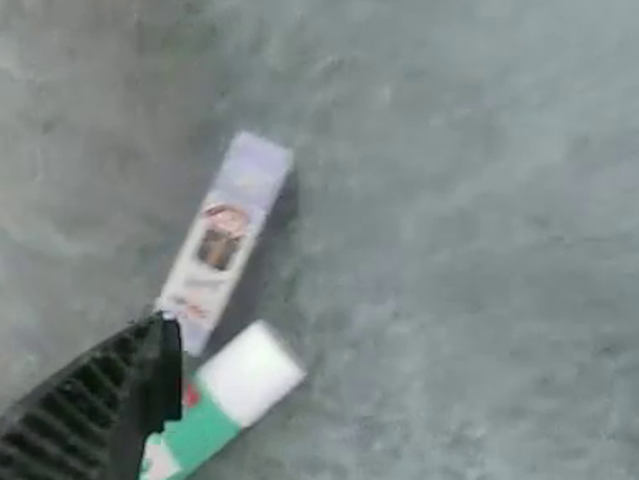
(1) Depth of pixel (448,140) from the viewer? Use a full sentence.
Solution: Seen from the camera, pixel (448,140) lies at a depth of 210 millimetres.
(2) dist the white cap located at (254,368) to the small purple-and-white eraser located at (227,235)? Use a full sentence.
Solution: The distance separating the white cap located at (254,368) and the small purple-and-white eraser located at (227,235) is roughly 36 millimetres.
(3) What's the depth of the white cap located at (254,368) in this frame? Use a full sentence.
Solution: In camera coordinates, the white cap located at (254,368) has a depth of 202 millimetres.
